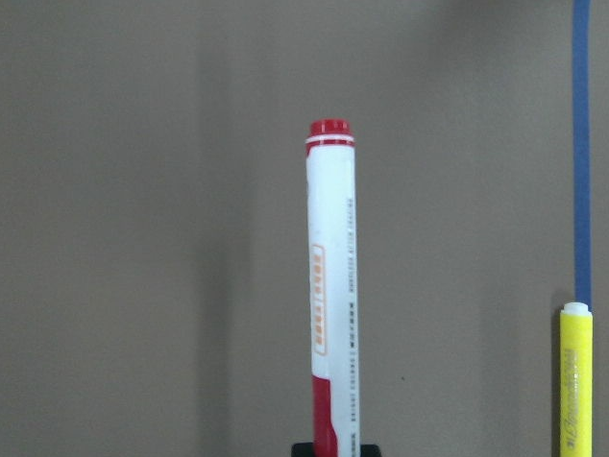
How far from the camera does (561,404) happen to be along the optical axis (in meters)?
0.26

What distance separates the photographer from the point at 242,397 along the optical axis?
249 millimetres

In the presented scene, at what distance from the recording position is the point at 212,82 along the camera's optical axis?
254 mm

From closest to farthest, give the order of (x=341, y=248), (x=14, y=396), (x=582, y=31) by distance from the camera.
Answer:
(x=341, y=248)
(x=14, y=396)
(x=582, y=31)

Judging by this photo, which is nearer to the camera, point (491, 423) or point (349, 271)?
point (349, 271)

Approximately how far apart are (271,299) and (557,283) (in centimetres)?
16.9

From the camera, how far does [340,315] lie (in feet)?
0.42

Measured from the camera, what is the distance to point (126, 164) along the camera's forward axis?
249mm

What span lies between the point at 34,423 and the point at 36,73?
0.635 ft

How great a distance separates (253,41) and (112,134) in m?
0.10

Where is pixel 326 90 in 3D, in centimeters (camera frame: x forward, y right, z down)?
(25.8, 1.2, -8.0)

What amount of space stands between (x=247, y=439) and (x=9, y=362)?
137 mm

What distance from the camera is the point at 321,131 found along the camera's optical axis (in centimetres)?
12.8

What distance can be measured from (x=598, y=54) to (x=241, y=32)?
21.4 cm

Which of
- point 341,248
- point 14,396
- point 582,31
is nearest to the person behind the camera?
point 341,248

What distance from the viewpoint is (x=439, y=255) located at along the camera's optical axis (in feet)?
0.85

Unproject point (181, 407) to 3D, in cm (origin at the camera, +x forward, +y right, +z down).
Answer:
(24.7, -6.9, 10.0)

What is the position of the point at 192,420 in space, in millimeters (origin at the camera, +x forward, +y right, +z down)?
(247, -62, 107)

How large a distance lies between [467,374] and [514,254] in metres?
0.07

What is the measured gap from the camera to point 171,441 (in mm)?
246

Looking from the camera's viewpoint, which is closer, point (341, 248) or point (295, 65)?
point (341, 248)

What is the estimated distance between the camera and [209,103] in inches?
9.98
